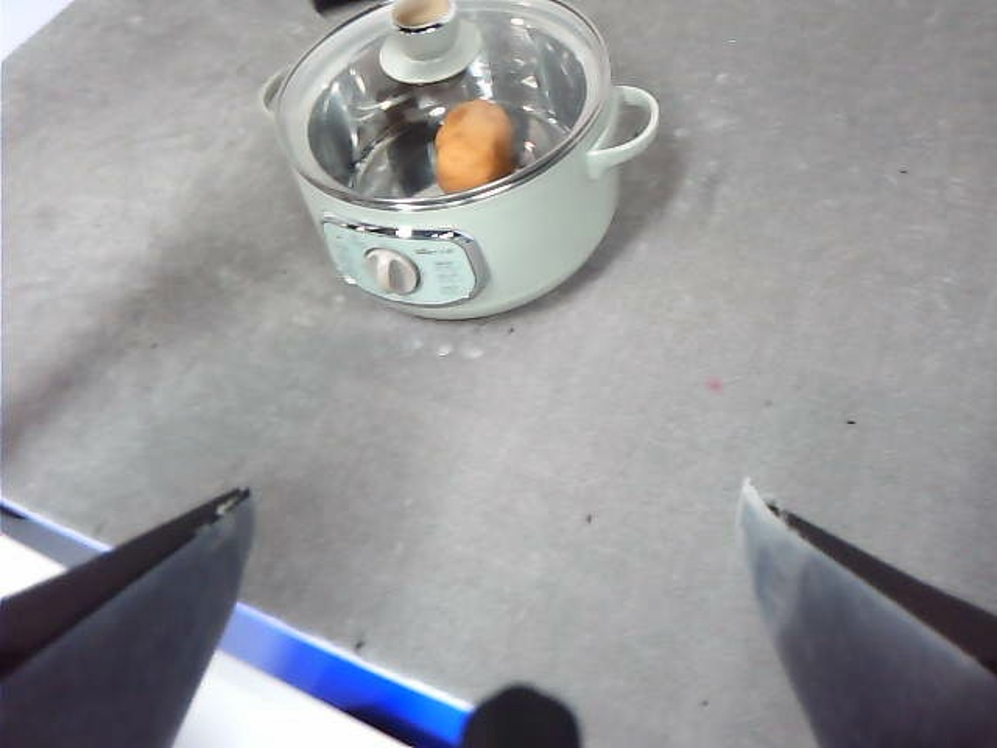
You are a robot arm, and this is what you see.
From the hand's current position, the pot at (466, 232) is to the left.
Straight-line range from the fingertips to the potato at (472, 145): 43.2 centimeters.
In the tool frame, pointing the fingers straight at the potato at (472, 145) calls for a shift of 2.7 centimeters left and 4.0 centimeters up.
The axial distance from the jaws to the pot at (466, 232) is 34.6 centimeters.
